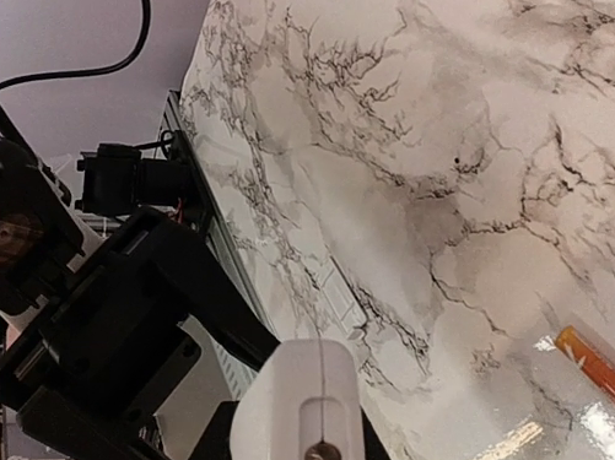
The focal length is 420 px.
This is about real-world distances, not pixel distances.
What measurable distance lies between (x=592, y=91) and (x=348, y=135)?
0.164 meters

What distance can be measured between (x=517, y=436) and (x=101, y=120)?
0.711 meters

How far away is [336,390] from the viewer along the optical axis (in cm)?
6.3

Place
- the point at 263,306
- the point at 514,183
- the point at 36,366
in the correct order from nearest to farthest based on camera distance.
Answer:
the point at 36,366 < the point at 514,183 < the point at 263,306

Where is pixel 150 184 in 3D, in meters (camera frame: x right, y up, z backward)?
(-0.196, 0.056, -0.501)

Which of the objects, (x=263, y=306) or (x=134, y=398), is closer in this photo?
(x=134, y=398)

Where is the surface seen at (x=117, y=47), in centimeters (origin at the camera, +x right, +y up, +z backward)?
(-28.9, 27.9, -55.9)

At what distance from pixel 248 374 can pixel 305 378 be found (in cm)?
34.8

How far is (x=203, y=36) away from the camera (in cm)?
54.1

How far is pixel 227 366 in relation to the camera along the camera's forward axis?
0.431 metres

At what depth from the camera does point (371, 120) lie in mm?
258

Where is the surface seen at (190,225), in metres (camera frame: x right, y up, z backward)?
(-0.145, 0.005, -0.513)

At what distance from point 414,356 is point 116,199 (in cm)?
39.3

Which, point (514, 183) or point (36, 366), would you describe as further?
point (514, 183)

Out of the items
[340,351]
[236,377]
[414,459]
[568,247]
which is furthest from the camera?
[236,377]

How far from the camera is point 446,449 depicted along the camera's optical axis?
7.84 inches

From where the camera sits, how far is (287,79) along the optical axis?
0.344 metres

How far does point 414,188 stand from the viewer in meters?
0.229

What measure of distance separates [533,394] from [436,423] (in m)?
0.063

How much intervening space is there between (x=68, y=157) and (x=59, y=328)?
37.3 centimetres

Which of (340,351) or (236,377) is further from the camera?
(236,377)

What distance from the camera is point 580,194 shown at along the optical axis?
150 mm

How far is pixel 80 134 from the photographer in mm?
643
